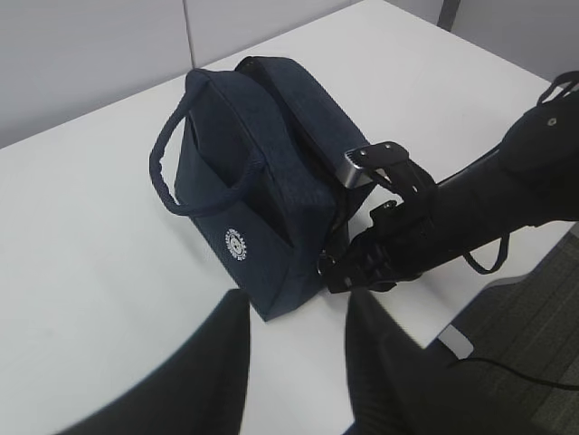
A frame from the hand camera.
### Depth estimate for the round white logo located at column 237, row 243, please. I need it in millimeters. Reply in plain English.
That's 439mm.

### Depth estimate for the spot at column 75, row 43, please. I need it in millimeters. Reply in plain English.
That's 632mm.

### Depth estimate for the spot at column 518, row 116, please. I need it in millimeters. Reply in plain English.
That's 715mm.

